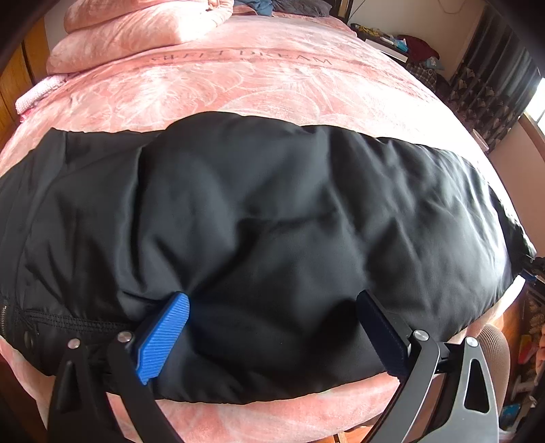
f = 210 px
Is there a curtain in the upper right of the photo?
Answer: Yes, a dark one.
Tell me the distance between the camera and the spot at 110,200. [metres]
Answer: 0.113m
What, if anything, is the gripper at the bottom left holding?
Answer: It doesn't appear to be holding anything, though its blue-padded finger is right over the black fabric.
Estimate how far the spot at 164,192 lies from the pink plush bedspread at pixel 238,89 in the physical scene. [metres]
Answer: 0.207m
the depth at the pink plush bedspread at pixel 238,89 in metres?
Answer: 0.234m
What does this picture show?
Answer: A black garment or cover lies spread across a bed with pink bedding, with black gripper parts visible along the bottom of the view.
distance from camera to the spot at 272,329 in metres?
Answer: 0.100m
